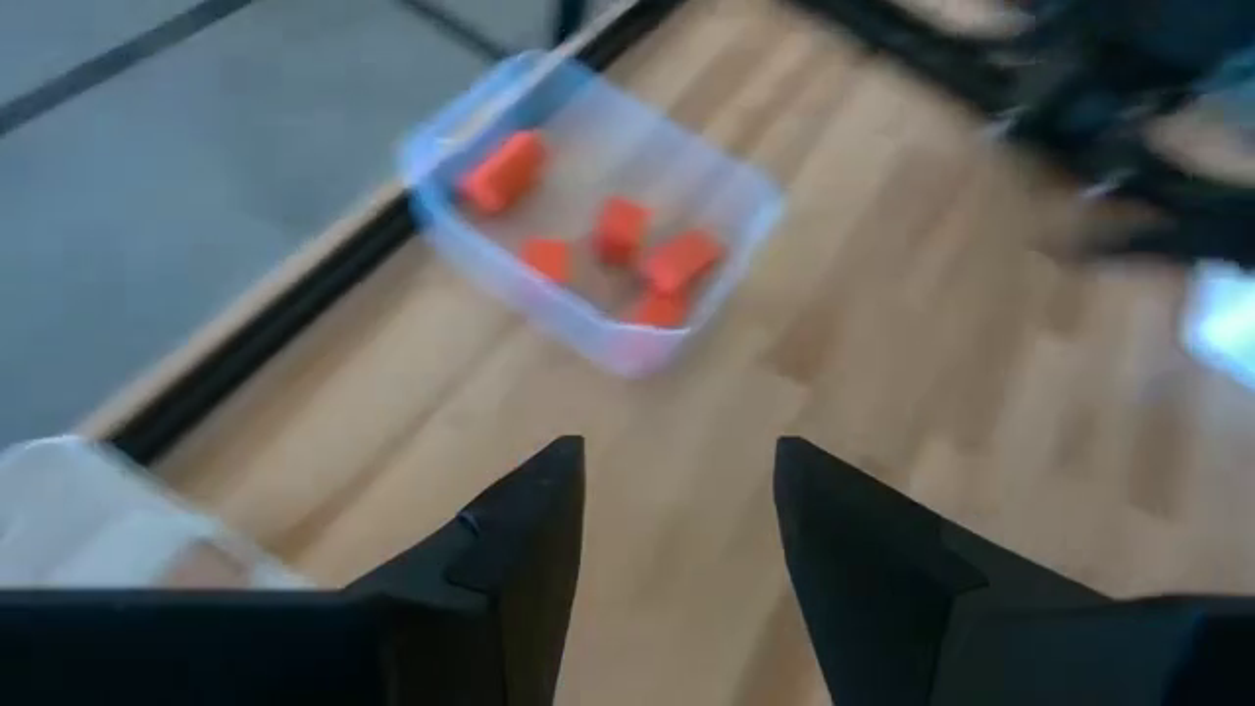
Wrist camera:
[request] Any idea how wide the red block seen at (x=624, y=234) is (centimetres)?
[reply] About 3.1 cm, judging by the image.
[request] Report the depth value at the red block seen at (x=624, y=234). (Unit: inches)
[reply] 16.4 in or so.
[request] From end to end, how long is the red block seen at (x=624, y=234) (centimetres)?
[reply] Best guess, 4.6 cm.
